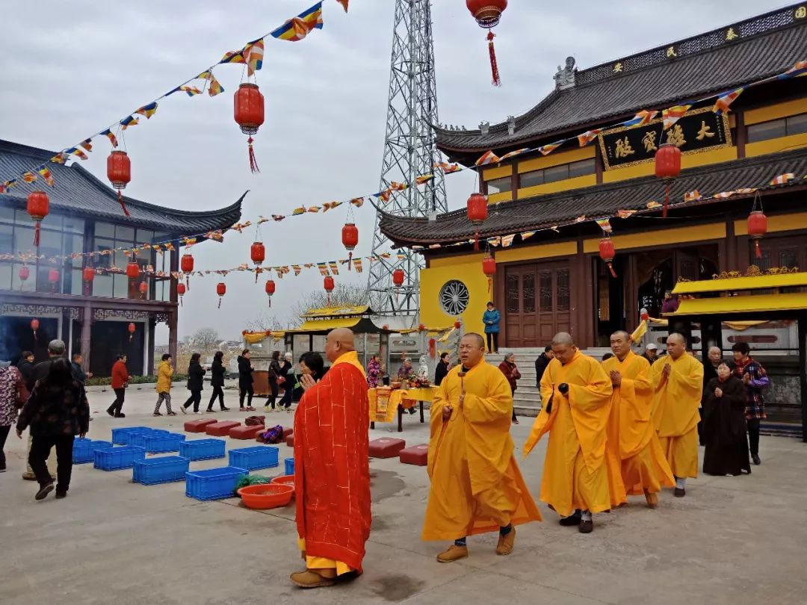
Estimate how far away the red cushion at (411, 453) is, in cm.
793.8
